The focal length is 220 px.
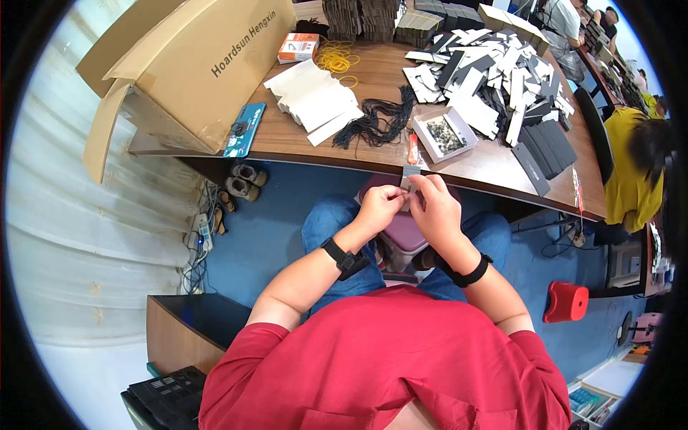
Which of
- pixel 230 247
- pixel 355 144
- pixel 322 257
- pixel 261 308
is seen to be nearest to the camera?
pixel 261 308

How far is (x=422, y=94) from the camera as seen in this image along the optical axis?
431mm

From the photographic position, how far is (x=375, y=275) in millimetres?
542

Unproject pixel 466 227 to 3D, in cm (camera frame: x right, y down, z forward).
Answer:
(33.3, 5.2, 53.1)

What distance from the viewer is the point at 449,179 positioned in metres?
0.383

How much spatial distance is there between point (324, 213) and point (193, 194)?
1.105 m

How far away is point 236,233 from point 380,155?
113.9cm

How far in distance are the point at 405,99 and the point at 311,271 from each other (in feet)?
1.312

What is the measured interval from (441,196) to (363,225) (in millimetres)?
139

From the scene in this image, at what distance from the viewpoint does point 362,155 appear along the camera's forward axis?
415 mm

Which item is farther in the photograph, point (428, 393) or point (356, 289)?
point (356, 289)

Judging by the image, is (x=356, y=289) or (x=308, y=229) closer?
(x=356, y=289)

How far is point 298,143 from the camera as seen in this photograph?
44.1 centimetres

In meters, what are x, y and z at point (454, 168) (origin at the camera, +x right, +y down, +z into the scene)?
(0.213, -0.075, 0.382)

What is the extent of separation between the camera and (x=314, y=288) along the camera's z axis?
366 millimetres

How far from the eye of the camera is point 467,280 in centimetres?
31.4

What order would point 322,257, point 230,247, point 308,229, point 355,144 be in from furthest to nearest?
1. point 230,247
2. point 308,229
3. point 355,144
4. point 322,257

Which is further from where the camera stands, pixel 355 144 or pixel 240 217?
pixel 240 217

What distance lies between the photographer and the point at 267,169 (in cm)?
126.2

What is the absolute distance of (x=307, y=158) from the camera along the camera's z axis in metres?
0.437

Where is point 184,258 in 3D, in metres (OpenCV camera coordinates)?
(-0.941, 0.295, 1.035)

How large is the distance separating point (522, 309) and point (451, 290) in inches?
8.37

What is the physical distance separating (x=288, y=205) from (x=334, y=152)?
86.6 cm
